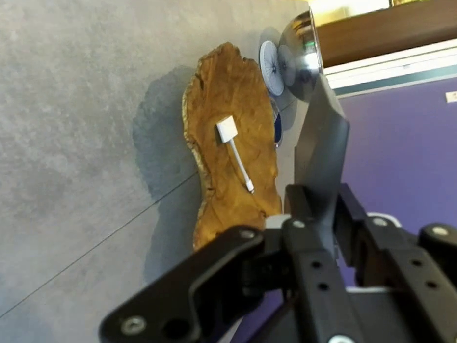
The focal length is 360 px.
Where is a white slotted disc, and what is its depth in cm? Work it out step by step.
Position in the image: (268, 53)
Opposite edges: (265, 41), (276, 96)
Apparent size = sqrt((276 - 265)^2 + (96 - 41)^2) = 56 px
Real size: about 9.9 cm
Depth = focal length * real size / apparent size = 360 * 9.9 / 56 = 63.6 cm
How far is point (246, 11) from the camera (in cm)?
58.8
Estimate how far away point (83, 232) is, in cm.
28.7
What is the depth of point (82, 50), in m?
0.30
